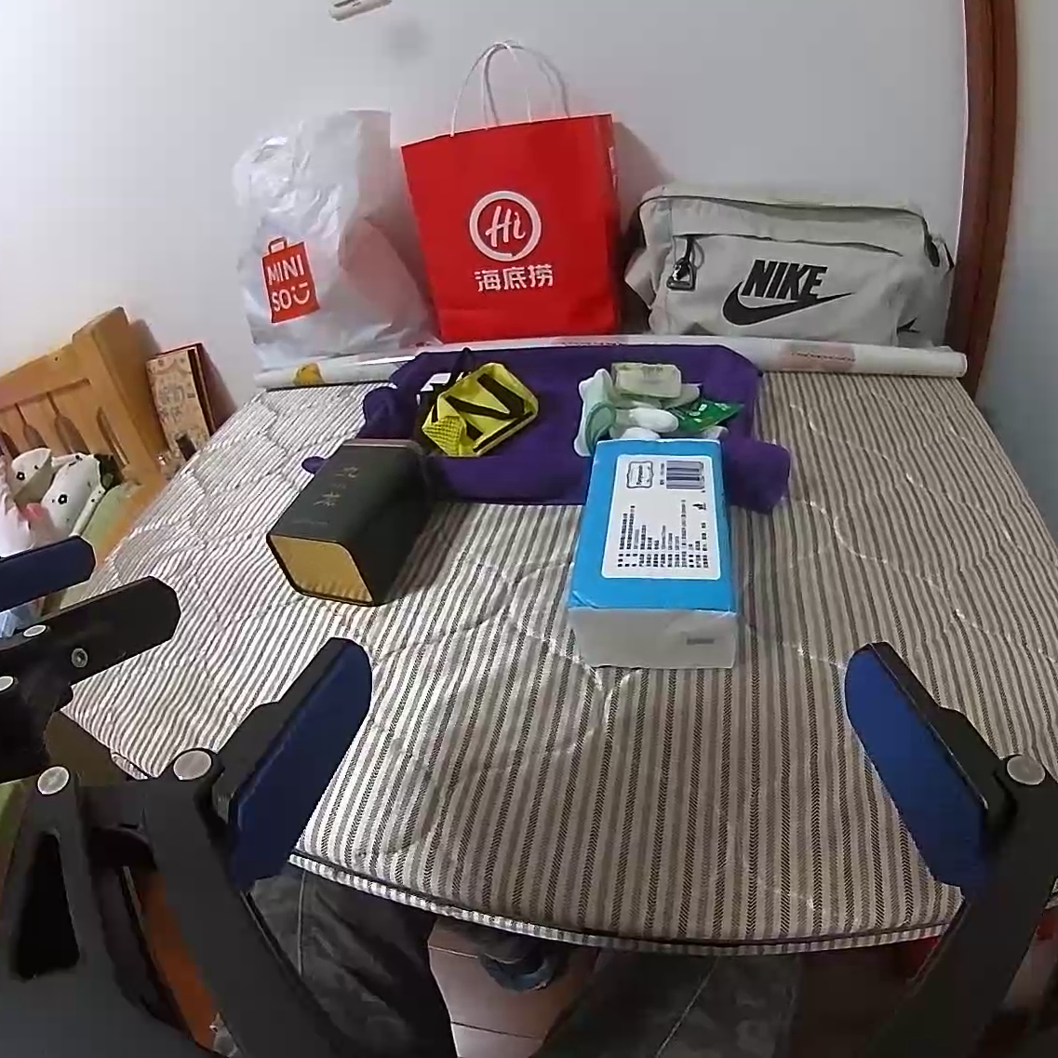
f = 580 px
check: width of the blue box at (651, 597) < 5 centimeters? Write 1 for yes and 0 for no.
0
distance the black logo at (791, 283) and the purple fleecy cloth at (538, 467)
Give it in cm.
About 35.0 centimeters, straight-line.
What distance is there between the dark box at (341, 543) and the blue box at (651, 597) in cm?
Looks like 20.2 centimeters.
